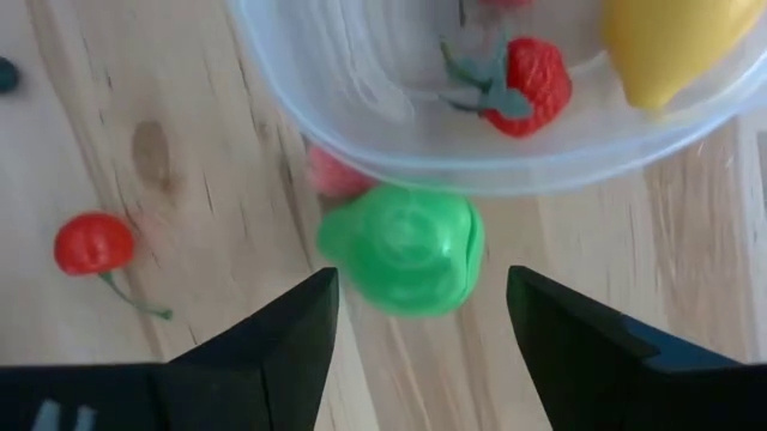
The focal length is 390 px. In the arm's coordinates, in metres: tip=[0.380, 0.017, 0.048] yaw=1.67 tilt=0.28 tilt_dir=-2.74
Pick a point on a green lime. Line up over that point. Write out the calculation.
Green lime: pixel (402, 244)
Where the gripper would land: (429, 276)
Offset right in the picture ≈ -0.009 m
Offset up in the picture ≈ 0.010 m
Picture right, in the arm's axes = (cos(yaw), sin(yaw)) = (cos(1.67), sin(1.67)) = (-0.099, 0.995)
Picture up, in the arm's axes = (-sin(yaw), cos(yaw)) = (-0.995, -0.099)
Move = offset right × picture right + offset up × picture up = -0.009 × (-0.099, 0.995) + 0.010 × (-0.995, -0.099) = (-0.009, -0.010) m
New position = tip + move = (0.380, 0.017) + (-0.009, -0.010) = (0.371, 0.007) m
Length of the move = √((-0.009)² + (-0.010)²) = 0.013 m
Already lined up (within 0.02 m)? 0.013 < 0.02, so yes
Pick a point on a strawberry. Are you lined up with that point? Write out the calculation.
Strawberry: pixel (527, 79)
Where the gripper would land: (429, 276)
Offset right in the picture ≈ 0.029 m
Offset up in the picture ≈ 0.060 m
Picture right, in the arm's axes = (cos(yaw), sin(yaw)) = (cos(1.67), sin(1.67)) = (-0.099, 0.995)
Picture up, in the arm's axes = (-sin(yaw), cos(yaw)) = (-0.995, -0.099)
Move = offset right × picture right + offset up × picture up = 0.029 × (-0.099, 0.995) + 0.060 × (-0.995, -0.099) = (-0.063, 0.023) m
New position = tip + move = (0.380, 0.017) + (-0.063, 0.023) = (0.317, 0.040) m
Length of the move = √((-0.063)² + 0.023²) = 0.067 m
Lined up (within 0.02 m)? 0.067 ≥ 0.02, so no
